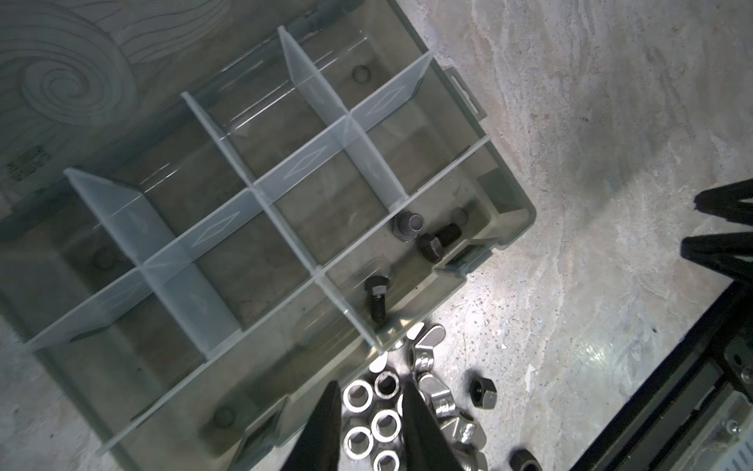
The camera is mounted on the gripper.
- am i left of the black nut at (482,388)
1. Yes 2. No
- 1
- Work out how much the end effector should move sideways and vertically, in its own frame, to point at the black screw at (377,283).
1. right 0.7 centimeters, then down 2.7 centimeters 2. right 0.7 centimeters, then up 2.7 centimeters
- 1
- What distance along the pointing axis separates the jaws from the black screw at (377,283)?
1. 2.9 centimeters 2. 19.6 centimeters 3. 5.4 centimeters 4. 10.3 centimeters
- 4
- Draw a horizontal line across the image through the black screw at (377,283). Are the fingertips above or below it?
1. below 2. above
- 1
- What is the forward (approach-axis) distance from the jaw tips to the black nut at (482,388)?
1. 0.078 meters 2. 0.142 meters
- 1
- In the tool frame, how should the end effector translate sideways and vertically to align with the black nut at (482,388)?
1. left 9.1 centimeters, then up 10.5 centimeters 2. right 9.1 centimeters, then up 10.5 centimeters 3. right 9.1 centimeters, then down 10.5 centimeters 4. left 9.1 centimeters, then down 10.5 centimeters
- 3
